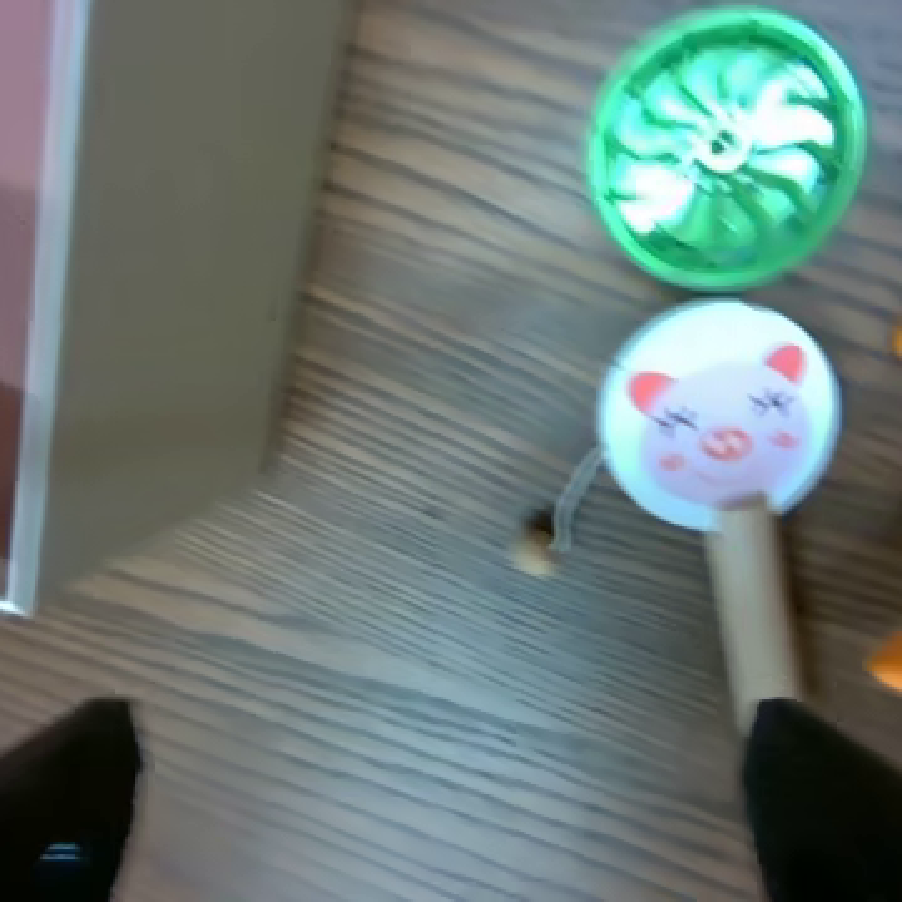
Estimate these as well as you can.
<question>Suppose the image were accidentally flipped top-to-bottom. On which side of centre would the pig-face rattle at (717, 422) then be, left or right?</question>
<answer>Right.</answer>
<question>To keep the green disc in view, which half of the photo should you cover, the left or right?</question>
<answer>Left.</answer>
